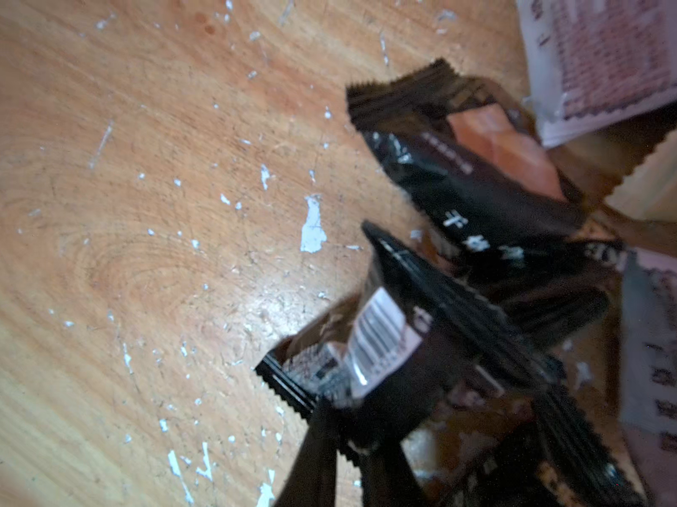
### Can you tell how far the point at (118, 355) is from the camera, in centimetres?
12.7 centimetres

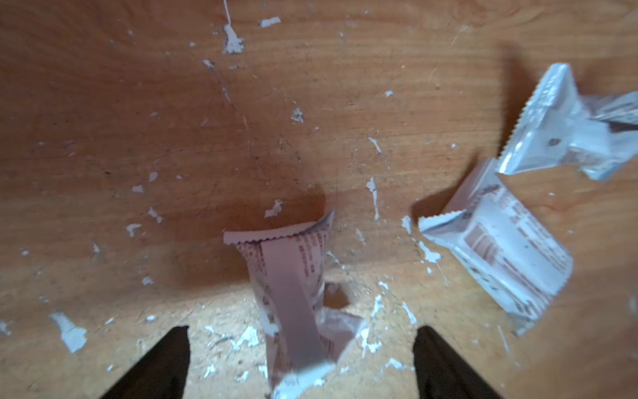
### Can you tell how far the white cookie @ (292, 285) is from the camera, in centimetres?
11.3 centimetres

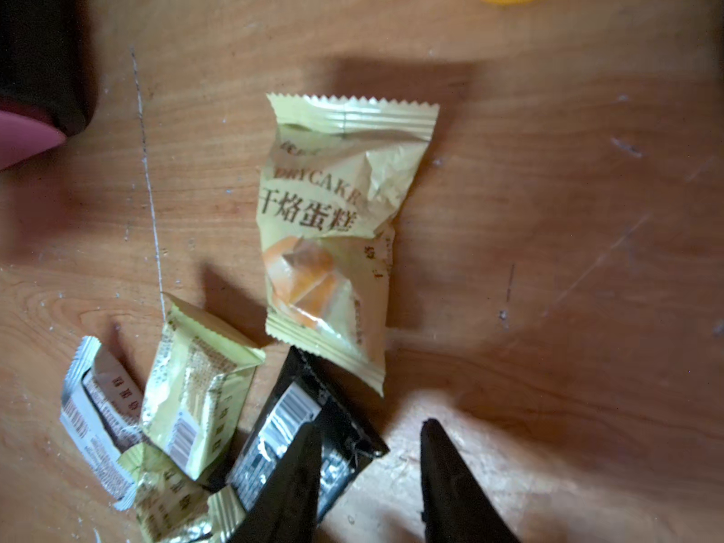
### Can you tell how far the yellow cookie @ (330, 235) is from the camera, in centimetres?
8.8 centimetres

